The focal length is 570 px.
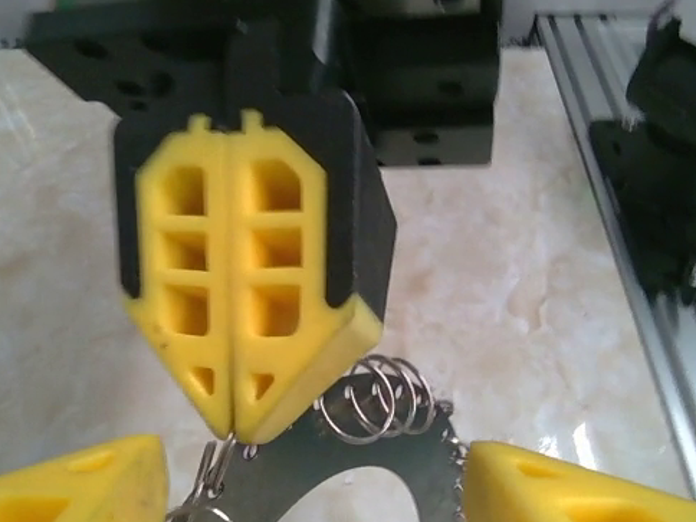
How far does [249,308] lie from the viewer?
0.357 ft

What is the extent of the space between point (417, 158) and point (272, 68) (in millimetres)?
62

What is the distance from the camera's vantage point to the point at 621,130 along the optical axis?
0.534m

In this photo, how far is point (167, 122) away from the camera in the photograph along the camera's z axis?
11.1 cm

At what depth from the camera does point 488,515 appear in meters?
0.079

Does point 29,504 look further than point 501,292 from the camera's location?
No

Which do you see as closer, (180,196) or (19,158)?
(180,196)

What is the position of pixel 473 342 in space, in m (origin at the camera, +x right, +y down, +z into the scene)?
(0.087, 0.057, 0.399)

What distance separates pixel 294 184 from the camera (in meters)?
0.111

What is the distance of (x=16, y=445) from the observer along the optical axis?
0.350m

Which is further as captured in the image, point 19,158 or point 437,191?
point 19,158

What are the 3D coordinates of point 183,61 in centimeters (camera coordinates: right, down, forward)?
(-3.4, -4.2, 11.6)

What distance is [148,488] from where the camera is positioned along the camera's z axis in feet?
0.260

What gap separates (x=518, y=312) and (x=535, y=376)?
0.051 m

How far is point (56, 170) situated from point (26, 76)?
19.0 centimetres

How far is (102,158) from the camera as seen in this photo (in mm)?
531

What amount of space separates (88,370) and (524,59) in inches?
21.13
